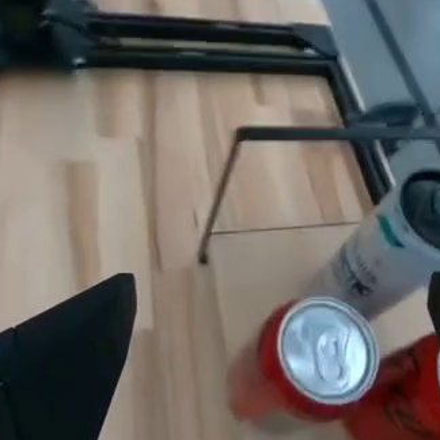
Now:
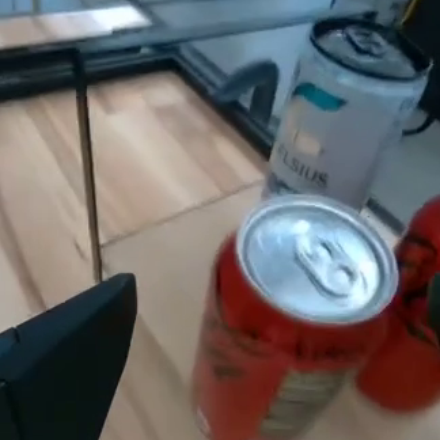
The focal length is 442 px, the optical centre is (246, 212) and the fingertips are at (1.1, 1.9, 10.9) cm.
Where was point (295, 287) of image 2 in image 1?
[303, 363]
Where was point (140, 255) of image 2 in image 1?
[236, 254]
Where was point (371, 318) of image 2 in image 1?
[340, 403]
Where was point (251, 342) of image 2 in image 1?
[264, 379]
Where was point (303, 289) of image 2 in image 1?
[307, 367]
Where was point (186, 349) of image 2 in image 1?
[238, 339]
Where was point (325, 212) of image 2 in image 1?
[350, 318]
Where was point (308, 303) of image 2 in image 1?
[306, 377]
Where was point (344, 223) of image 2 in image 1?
[358, 331]
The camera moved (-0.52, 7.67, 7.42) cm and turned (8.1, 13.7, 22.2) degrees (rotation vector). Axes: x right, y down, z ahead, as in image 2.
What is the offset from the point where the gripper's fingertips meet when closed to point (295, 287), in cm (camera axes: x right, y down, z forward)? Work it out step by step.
In image 1: (303, 363)
Lens distortion: small
Without the rotation = (303, 363) rotated by (-8.1, -13.7, -22.2) degrees = (267, 418)
Shift in y = 418 - 287 = 131 px
Pixels from centre = 418 - 212 = 206 px
Depth = (focal length * move down - pixels from centre * move ahead) / shift = (442 * 7.67 - 206 * 7.42) / 131 = (3390.14 - 1528.52) / 131 = 1861.62 / 131 = 14.2 cm
Right of the camera = (x - centre x) * depth / focal length = (295 - 246) * 14.2 / 442 = 1.6 cm
Down from the camera = (y - centre y) * depth / focal length = (287 - 212) * 14.2 / 442 = 2.4 cm
Offset = (right, down, depth) - fingertips = (1.6, 2.4, 14.2) - (1.1, 1.9, 10.9) = (0.5, 0.5, 3.3) cm
Between the fingers? no
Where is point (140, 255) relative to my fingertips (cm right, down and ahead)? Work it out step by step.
In image 1: (236, 254)
Lens distortion: small
Without the rotation = (236, 254) rotated by (-8.1, -13.7, -22.2) degrees = (159, 341)
Shift in y = 341 - 255 = 86 px
Pixels from centre = 341 - 212 = 129 px
Depth = (focal length * move down - pixels from centre * move ahead) / shift = (442 * 7.67 - 129 * 7.42) / 86 = (3390.14 - 957.18) / 86 = 2432.96 / 86 = 28.3 cm
Right of the camera = (x - centre x) * depth / focal length = (140 - 246) * 28.3 / 442 = -6.8 cm
Down from the camera = (y - centre y) * depth / focal length = (255 - 212) * 28.3 / 442 = 2.8 cm
Offset = (right, down, depth) - fingertips = (-6.8, 2.8, 28.3) - (1.1, 1.9, 10.9) = (-7.9, 0.9, 17.4) cm
Between the fingers? no
